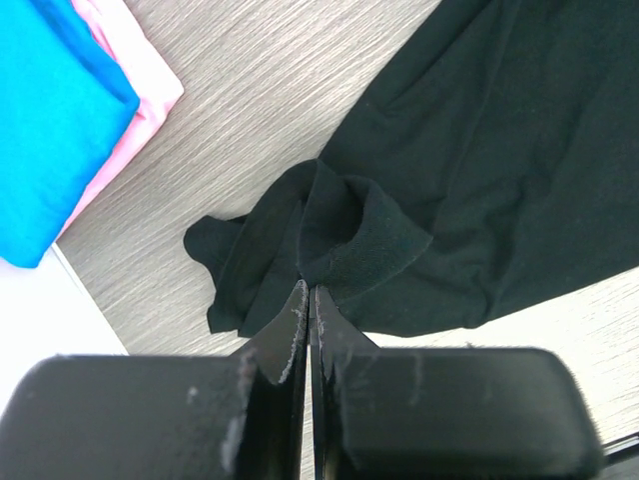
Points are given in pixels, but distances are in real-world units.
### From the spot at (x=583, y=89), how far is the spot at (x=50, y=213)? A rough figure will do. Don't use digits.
four hundred seventy-three millimetres

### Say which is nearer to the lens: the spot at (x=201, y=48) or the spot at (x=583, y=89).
the spot at (x=583, y=89)

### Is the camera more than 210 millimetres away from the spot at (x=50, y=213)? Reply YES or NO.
YES

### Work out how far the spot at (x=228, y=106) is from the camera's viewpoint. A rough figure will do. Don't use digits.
three hundred seventy-six millimetres

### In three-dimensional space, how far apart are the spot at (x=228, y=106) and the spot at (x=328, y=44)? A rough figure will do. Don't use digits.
one hundred ten millimetres

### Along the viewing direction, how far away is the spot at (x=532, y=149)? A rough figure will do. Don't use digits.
three hundred twenty-nine millimetres

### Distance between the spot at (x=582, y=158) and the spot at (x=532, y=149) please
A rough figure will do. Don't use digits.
forty millimetres

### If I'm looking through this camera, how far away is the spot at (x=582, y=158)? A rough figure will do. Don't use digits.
three hundred twenty-three millimetres

